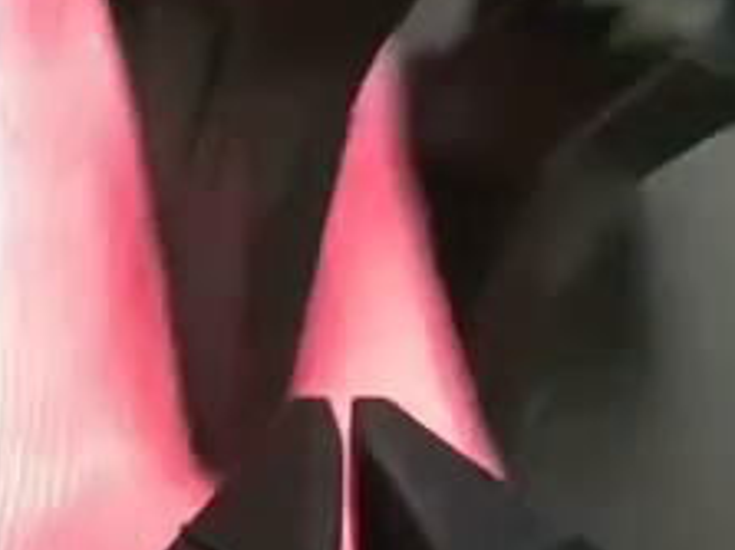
Which lies at a shorter distance from the camera: pixel [268, 107] or pixel [505, 508]? -> pixel [505, 508]
please estimate depth for pixel [294, 97]
No need to be exact. -> 13 cm
How far from the camera would you say pixel [667, 505] is? No need to be exact. -> 18 cm
What distance is there between pixel [667, 505] and pixel [403, 90]? No need to be exact. -> 8 cm
In this picture, how far from the camera is pixel [403, 90]? No need to be exact. -> 17 cm
Looking at this photo, what's the depth of pixel [476, 166]? No need to be exact. -> 16 cm
the camera and pixel [687, 298] more than 50 cm apart? -> no
Find the distance between pixel [294, 97] and pixel [687, 298]. No need to be exact. -> 10 cm
